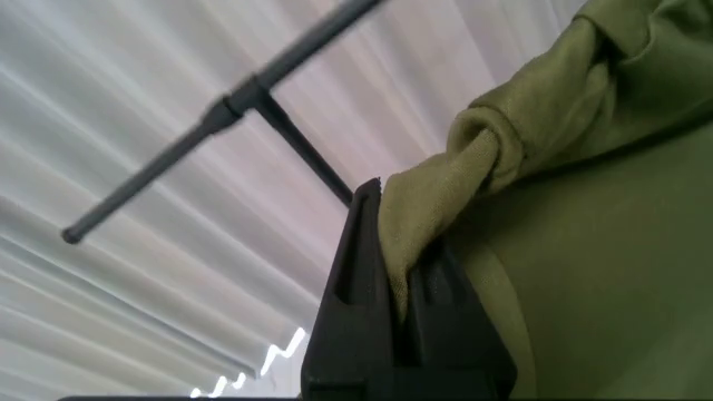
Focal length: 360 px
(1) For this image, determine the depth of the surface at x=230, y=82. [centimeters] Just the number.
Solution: 99.5
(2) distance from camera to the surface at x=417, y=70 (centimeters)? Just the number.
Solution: 104.5
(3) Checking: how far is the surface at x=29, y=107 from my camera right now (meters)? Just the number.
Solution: 0.955
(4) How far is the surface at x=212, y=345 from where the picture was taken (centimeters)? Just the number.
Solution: 164.0
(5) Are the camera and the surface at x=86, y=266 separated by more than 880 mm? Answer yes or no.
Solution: yes
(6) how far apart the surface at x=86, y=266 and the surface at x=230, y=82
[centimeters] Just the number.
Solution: 93.0
